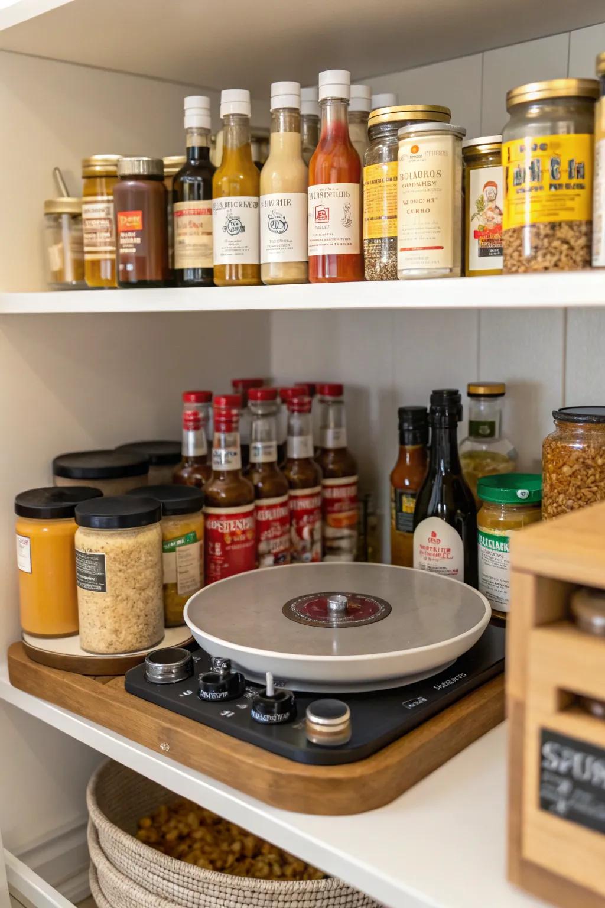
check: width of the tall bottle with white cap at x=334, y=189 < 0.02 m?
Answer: No.
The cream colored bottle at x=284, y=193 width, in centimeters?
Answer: 4.2 cm.
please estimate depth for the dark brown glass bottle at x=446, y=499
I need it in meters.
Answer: 1.436 m.
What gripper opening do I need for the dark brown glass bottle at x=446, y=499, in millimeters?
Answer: 60 mm.
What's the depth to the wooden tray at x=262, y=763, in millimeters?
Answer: 1122 mm.
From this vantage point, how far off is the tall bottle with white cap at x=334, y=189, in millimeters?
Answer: 1210 mm.
